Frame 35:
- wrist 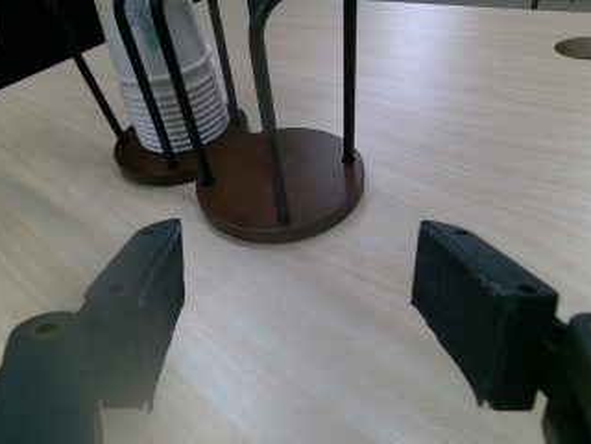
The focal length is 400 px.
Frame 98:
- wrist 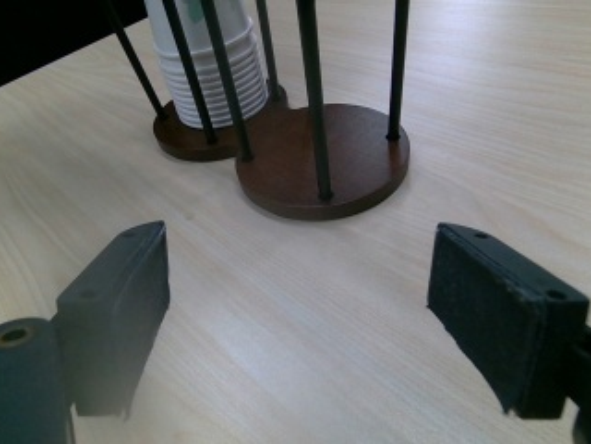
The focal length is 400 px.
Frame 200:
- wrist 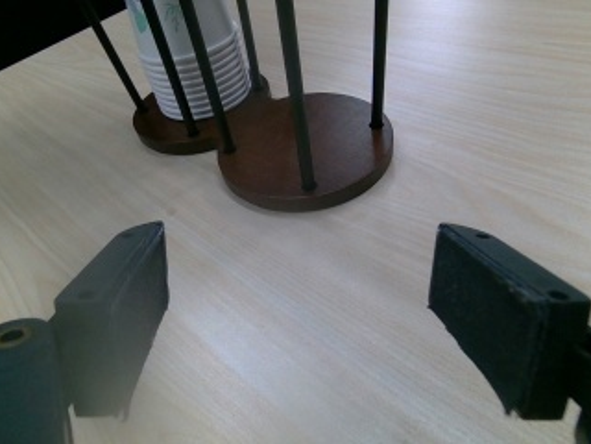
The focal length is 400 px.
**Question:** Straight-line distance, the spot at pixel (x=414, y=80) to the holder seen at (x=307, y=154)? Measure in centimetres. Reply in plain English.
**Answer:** A string stretched from the spot at pixel (x=414, y=80) to the holder seen at (x=307, y=154) would measure 14.4 centimeters.

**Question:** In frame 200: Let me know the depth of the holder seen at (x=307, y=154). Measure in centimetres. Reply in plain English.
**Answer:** By my estimate, the holder seen at (x=307, y=154) is 19.7 centimeters from the camera.

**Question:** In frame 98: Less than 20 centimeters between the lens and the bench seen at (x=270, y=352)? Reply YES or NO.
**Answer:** YES

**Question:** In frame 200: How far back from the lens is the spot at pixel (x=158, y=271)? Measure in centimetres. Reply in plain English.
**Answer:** The spot at pixel (x=158, y=271) appears at a camera distance of 8.7 centimeters.

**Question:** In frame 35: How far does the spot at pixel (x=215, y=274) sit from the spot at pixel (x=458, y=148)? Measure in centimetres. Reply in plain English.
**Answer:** The segment joining the spot at pixel (x=458, y=148) and the spot at pixel (x=215, y=274) has a length of 17.8 centimeters.

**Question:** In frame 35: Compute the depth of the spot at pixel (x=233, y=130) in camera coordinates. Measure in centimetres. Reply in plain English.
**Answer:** The camera depth at the spot at pixel (x=233, y=130) is 30.3 centimeters.

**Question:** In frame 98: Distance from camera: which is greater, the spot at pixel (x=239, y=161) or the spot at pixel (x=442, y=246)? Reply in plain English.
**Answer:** As for the spot at pixel (x=239, y=161) and the spot at pixel (x=442, y=246), the farther away is the spot at pixel (x=239, y=161).

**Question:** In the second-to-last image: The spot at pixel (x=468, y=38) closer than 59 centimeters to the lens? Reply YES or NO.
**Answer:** YES

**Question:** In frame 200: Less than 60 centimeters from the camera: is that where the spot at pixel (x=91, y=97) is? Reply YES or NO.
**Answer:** YES

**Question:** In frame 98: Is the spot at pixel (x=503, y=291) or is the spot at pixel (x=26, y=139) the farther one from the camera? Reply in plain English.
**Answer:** Out of the spot at pixel (x=503, y=291) and the spot at pixel (x=26, y=139), the one further from the camera is the spot at pixel (x=26, y=139).

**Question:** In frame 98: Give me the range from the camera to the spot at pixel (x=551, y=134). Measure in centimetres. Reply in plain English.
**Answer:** The distance from the camera to the spot at pixel (x=551, y=134) is 24.9 centimeters.

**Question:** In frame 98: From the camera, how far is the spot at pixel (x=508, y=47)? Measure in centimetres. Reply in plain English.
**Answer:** Along the camera's viewing axis, the spot at pixel (x=508, y=47) is 33.1 centimeters out.

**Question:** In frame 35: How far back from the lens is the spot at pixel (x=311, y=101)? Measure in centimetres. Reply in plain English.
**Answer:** The spot at pixel (x=311, y=101) lies at roughly 34.6 centimeters from the camera.

